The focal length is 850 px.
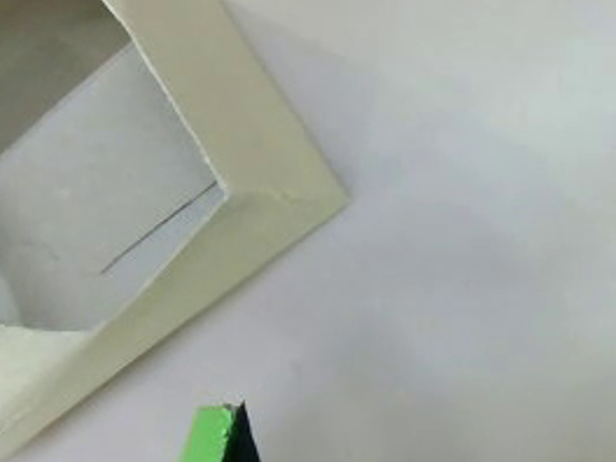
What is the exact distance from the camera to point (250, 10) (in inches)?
10.33

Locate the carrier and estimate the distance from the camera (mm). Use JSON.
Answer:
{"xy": [208, 129], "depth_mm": 179}

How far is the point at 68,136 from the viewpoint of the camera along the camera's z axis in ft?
0.925

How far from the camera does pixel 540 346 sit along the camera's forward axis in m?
0.233

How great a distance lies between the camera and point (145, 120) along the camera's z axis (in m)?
0.273

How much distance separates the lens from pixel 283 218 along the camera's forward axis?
0.218 m

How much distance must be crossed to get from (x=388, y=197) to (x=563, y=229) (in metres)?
0.052

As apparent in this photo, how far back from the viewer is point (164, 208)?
0.270m

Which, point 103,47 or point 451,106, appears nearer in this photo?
point 451,106

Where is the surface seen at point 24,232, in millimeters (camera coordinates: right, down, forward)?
(-100, 1, 287)

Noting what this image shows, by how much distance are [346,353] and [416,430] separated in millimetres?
31

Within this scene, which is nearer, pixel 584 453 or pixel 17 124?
pixel 584 453

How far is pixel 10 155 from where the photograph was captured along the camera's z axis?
289mm

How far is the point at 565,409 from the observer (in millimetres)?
230

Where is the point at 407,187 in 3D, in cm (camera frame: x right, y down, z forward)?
(2.9, -1.3, 24.6)

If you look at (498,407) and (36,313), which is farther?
(36,313)

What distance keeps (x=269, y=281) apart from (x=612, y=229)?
4.07 inches

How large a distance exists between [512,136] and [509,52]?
0.98 inches
